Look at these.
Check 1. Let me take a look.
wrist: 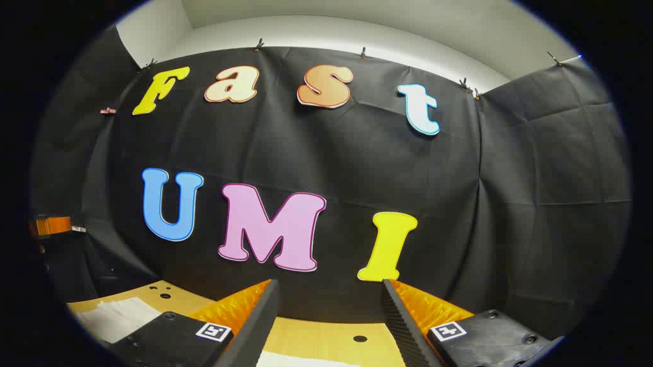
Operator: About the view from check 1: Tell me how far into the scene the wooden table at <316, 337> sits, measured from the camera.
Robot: 54.6 cm
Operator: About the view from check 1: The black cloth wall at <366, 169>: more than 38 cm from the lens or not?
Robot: yes
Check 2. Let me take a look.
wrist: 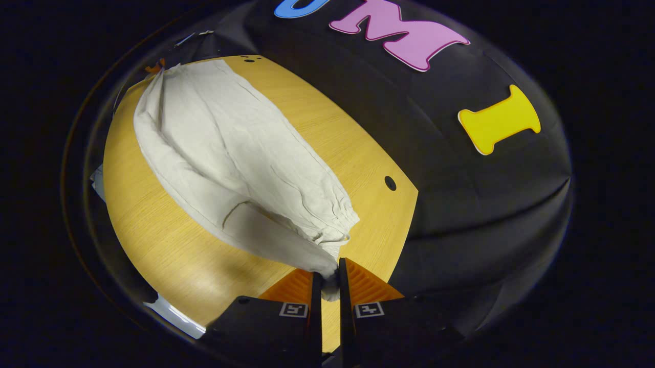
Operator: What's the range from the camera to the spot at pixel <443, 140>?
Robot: 41.7 cm
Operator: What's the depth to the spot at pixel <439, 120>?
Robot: 39.2 cm
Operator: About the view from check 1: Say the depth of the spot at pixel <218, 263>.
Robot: 63.4 cm
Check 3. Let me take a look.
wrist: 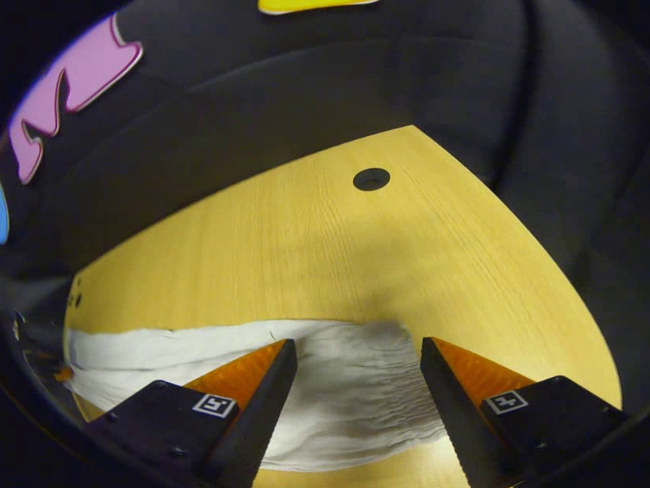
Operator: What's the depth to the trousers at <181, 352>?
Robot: 23.0 cm
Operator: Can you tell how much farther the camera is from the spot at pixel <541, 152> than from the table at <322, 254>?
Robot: 7.6 cm
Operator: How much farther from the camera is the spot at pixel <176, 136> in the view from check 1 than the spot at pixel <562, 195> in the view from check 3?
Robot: 24.5 cm
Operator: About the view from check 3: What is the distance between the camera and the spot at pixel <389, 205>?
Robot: 29.2 cm
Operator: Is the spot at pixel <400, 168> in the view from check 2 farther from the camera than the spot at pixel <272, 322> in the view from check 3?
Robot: yes
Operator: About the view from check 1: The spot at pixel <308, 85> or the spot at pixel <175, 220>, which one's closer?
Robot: the spot at pixel <175, 220>
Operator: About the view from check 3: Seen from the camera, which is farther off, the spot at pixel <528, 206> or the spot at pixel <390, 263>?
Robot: the spot at pixel <528, 206>
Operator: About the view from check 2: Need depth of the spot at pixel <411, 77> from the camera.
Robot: 35.7 cm
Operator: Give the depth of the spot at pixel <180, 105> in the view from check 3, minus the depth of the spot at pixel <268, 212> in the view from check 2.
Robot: 6.9 cm
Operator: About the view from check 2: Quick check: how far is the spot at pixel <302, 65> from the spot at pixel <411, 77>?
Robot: 44.1 cm
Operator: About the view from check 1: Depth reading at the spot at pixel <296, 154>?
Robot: 68.6 cm
